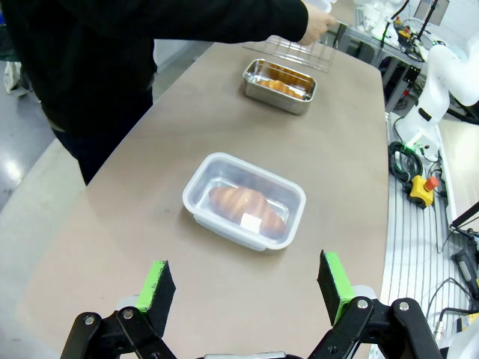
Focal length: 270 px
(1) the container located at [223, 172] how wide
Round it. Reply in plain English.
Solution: From the image, the width of the container located at [223, 172] is estimated at 14 centimetres.
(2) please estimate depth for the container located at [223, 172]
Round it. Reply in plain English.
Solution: The picture puts the container located at [223, 172] at a depth of 50 centimetres.
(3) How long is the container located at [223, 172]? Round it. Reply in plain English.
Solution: Tip to tip, the container located at [223, 172] measures about 20 centimetres.
